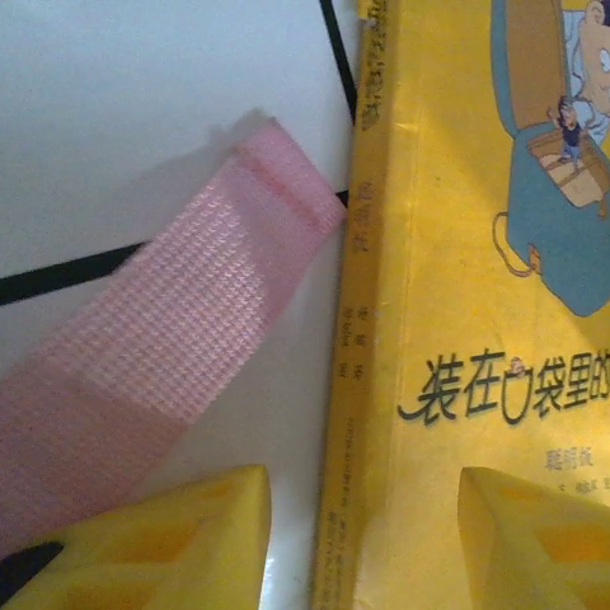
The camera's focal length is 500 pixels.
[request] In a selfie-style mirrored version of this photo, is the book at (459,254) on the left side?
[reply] yes
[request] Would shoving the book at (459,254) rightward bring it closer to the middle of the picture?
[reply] no
